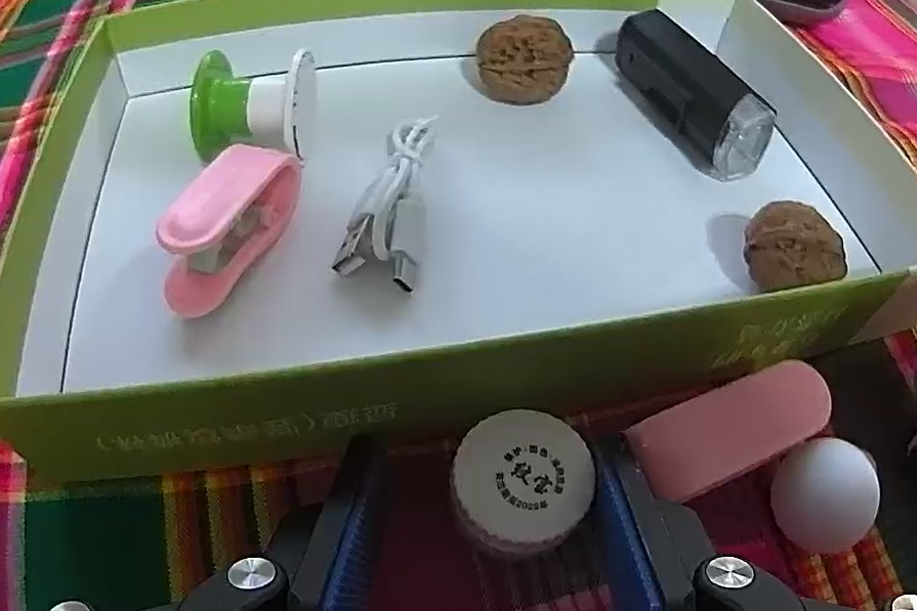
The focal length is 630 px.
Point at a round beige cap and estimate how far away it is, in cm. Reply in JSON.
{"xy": [525, 494], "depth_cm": 11.0}
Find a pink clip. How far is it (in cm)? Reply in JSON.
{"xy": [730, 431], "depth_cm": 11.4}
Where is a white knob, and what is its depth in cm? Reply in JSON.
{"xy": [824, 494], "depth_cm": 11.1}
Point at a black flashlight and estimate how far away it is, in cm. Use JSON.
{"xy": [694, 95], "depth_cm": 18.5}
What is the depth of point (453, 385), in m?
0.111
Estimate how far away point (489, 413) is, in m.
0.124
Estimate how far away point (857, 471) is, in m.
0.110
